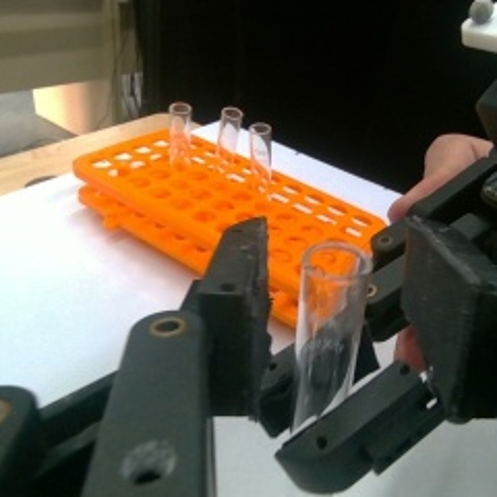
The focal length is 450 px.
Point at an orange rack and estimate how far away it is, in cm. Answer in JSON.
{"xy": [174, 201], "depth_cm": 34.3}
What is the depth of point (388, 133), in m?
1.125
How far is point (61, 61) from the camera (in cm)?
153.0
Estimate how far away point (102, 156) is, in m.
0.381
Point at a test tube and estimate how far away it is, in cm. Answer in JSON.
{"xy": [326, 359], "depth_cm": 11.1}
